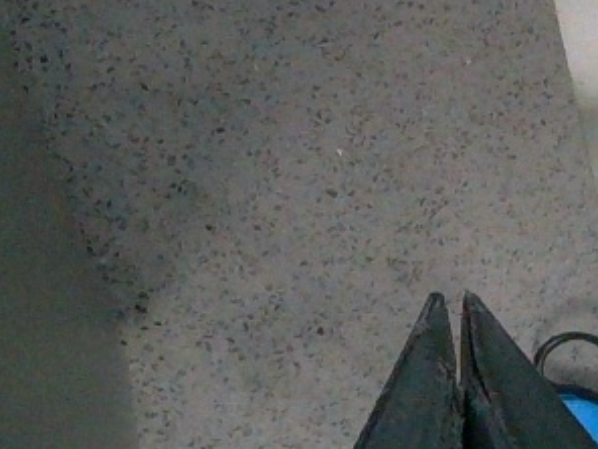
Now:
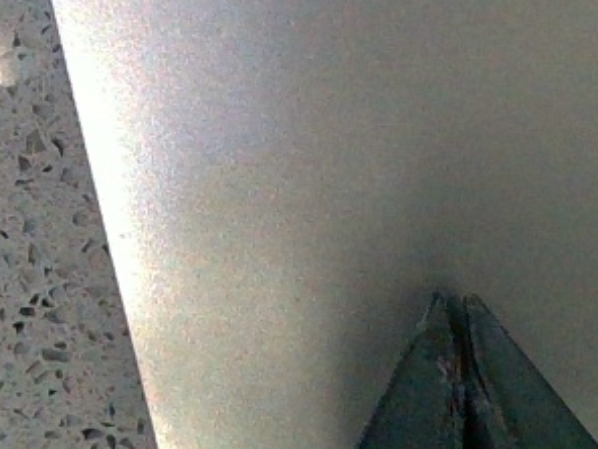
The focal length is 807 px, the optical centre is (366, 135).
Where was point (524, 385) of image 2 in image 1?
on the gripper
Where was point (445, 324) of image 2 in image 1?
on the gripper
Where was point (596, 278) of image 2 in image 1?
out of view
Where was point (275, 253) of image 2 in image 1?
out of view
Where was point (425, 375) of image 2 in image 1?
on the gripper
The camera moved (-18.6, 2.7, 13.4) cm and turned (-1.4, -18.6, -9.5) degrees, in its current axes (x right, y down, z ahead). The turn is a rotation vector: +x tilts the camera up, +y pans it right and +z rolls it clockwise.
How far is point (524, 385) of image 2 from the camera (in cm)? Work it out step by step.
Same point in image 1: it moves with the camera, so can't triangulate
Depth by eye: about 8.0 cm
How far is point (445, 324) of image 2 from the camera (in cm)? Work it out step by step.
Same point in image 1: it moves with the camera, so can't triangulate
Depth by eye: about 8.8 cm
